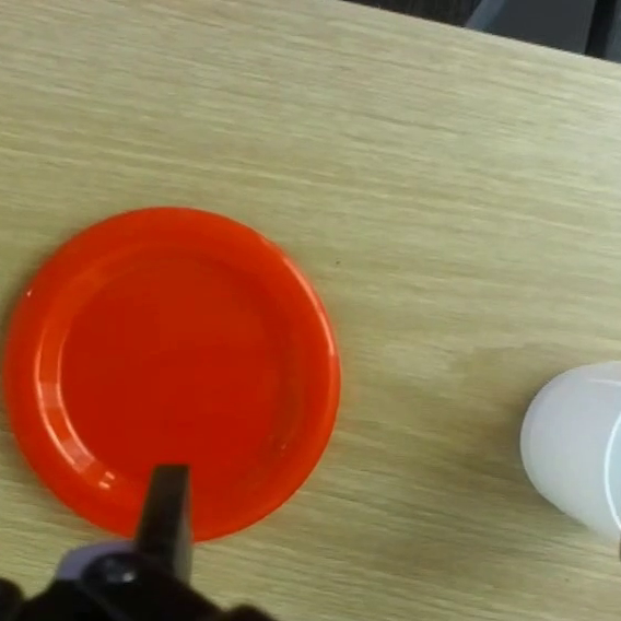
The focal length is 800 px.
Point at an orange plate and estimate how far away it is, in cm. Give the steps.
Position in the image: (170, 364)
Opposite edges: (3, 365), (339, 380)
Apparent span = √((339 − 3)² + (380 − 365)²) = 336 px
Actual span ≈ 13.6 cm
Depth = focal length × actual span ÷ apparent span = 800 × 13.6 ÷ 336 = 32.4 cm
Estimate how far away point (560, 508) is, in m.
0.331
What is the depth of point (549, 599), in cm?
35.1
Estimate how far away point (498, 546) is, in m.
0.348
